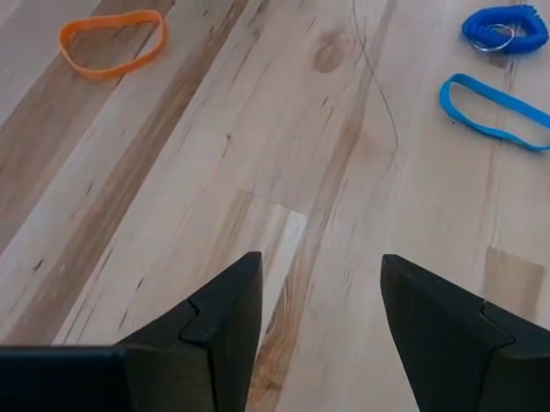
**Question:** For this image, determine the depth of point 332,340. Reply in plain English.
**Answer:** Point 332,340 has a depth from the camera of 17.2 centimetres.

**Question:** For this image, determine the depth of point 228,274. Reply in plain English.
**Answer:** Point 228,274 has a depth from the camera of 8.9 centimetres.

**Question:** For this image, determine the depth of point 160,52. Reply in plain English.
**Answer:** Point 160,52 has a depth from the camera of 23.2 centimetres.

**Question:** For this image, determine the depth of point 313,378. Reply in plain English.
**Answer:** Point 313,378 has a depth from the camera of 16.5 centimetres.

**Question:** For this image, determine the depth of point 26,231. Reply in plain English.
**Answer:** Point 26,231 has a depth from the camera of 18.6 centimetres.

**Question:** For this image, determine the depth of point 515,302. Reply in plain English.
**Answer:** Point 515,302 has a depth from the camera of 18.1 centimetres.

